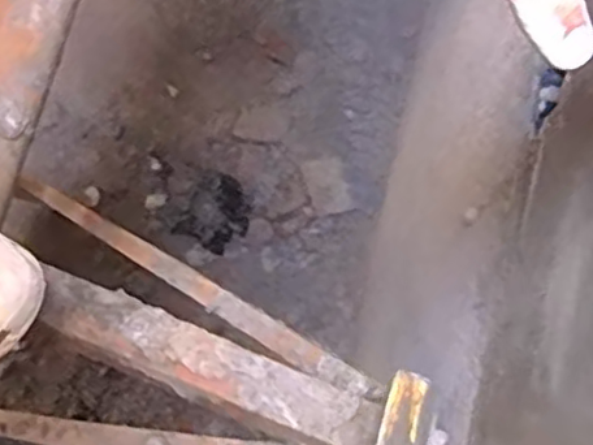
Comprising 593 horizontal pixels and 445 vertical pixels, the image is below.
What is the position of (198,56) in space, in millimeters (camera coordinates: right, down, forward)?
(-266, -449, 2141)

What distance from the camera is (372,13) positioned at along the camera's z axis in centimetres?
213.2

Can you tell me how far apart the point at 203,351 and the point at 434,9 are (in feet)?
5.61

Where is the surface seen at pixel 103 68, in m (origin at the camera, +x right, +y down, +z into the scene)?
(-0.510, -0.407, 2.087)

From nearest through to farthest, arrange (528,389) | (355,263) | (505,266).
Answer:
(528,389) < (505,266) < (355,263)

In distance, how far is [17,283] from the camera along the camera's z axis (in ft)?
1.50

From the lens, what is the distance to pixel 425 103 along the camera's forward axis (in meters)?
2.06

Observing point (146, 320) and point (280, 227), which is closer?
point (146, 320)

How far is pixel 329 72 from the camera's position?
6.998 feet

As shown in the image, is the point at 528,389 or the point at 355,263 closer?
the point at 528,389

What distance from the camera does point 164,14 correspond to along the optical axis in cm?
215.5

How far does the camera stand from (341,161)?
2.06 m

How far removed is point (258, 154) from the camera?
2.08 meters

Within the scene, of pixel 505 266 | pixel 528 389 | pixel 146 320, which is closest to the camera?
pixel 528 389

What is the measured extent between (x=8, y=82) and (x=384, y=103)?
5.378 ft

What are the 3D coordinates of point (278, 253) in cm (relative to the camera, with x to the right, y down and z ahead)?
(-4.4, 7.6, 197.9)

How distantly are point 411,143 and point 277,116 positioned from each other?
1.179 feet

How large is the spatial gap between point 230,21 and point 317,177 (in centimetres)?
50.9

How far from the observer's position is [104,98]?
2.07m

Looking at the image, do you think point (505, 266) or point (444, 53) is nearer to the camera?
point (505, 266)

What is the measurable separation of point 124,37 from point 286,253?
2.415 feet

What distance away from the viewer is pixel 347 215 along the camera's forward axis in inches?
79.23

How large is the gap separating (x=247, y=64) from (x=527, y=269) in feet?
5.84
